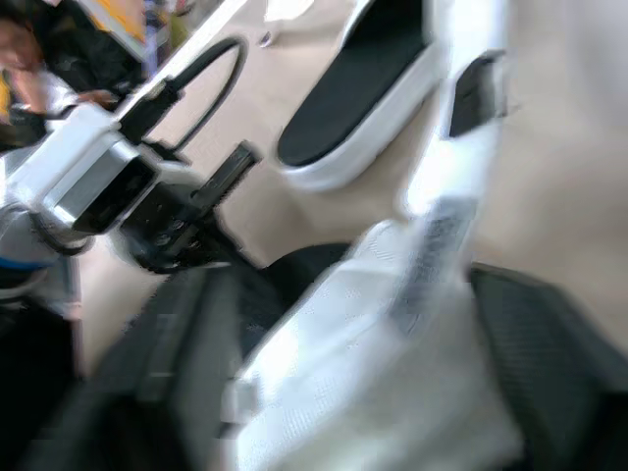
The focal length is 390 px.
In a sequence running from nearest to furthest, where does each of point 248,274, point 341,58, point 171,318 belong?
point 171,318, point 248,274, point 341,58

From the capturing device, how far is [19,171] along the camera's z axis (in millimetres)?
138

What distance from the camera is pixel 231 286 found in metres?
0.092

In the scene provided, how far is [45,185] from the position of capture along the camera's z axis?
0.454 ft

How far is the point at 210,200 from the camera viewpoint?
0.197 metres

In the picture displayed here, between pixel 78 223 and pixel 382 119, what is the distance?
0.165 meters

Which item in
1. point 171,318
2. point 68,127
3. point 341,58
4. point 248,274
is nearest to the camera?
point 171,318

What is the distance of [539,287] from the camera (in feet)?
0.255

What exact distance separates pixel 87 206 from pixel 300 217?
0.440 feet

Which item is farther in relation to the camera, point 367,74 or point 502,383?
point 367,74

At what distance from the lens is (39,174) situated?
0.453 ft

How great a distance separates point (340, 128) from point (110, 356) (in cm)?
19.3

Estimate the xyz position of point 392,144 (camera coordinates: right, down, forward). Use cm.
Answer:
(4.8, -5.8, 24.0)

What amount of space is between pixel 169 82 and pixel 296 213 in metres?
0.121

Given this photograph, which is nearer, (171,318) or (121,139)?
(171,318)

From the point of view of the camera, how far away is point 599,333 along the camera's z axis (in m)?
0.067

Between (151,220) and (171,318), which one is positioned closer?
(171,318)

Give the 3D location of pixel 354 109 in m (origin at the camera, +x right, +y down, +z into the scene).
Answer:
(0.023, -0.077, 0.230)

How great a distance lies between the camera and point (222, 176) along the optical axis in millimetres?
201

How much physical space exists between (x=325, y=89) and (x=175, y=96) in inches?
4.98

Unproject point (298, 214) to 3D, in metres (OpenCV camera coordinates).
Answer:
(-0.011, -0.016, 0.259)

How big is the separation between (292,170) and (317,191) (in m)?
0.021

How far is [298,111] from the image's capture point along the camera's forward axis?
0.267 metres
